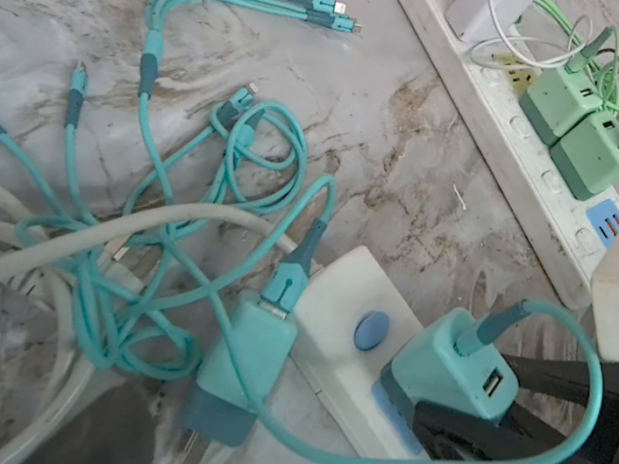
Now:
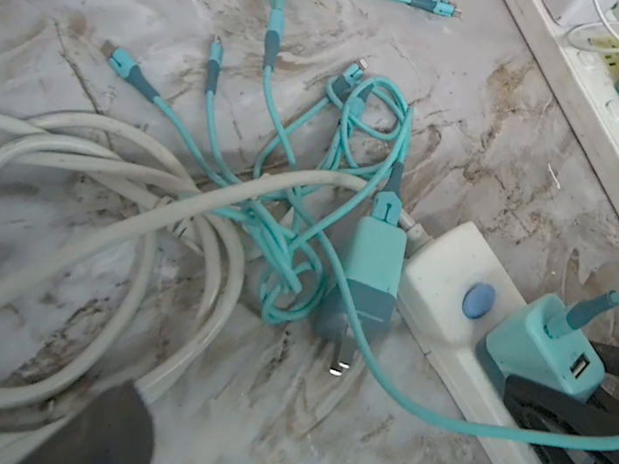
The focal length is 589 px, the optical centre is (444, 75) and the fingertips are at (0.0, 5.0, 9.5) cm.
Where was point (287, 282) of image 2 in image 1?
[164, 335]
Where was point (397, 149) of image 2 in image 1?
[292, 178]
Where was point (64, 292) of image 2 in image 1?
out of view
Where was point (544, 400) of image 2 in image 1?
[455, 426]
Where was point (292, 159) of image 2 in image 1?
[169, 196]
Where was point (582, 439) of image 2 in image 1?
out of view
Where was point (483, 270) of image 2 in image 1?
[376, 296]
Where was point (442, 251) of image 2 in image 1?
[331, 279]
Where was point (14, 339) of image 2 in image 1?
out of view
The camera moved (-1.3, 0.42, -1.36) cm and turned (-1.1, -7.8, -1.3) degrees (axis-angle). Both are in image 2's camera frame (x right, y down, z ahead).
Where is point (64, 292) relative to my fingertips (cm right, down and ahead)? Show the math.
Same point in image 1: out of view, so can't triangulate
Depth: about 24.8 cm
Right of the camera: about -16.0 cm
Down from the camera: about 8.5 cm
From the fingertips = (right, down, depth) - fingertips = (-16.0, 8.5, 24.8) - (0.0, 5.0, 9.5) = (-16.0, 3.5, 15.3) cm
Between the fingers? no
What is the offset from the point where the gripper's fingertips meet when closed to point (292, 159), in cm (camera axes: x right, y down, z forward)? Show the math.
Same point in image 1: (169, 196)
Lens distortion: small
Corrected for the turn = (169, 196) rotated by (1.1, 7.8, 1.3) degrees = (260, 173)
Shift in x = 260 - 292 = -32 px
Pixels from centre = 260 - 444 = -184 px
Depth = (focal length * move right - pixels from centre * move ahead) / shift = (589 * (-1.3) - (-184) * (-1.36)) / (-32) = (-765.7 - 250.24) / (-32) = -1015.94 / (-32) = 31.7 cm
Right of the camera: about -8.1 cm
Down from the camera: about 4.2 cm
From the fingertips = (right, down, depth) - fingertips = (-8.1, 4.2, 31.7) - (0.0, 5.0, 9.5) = (-8.1, -0.8, 22.2) cm
Between the fingers? no
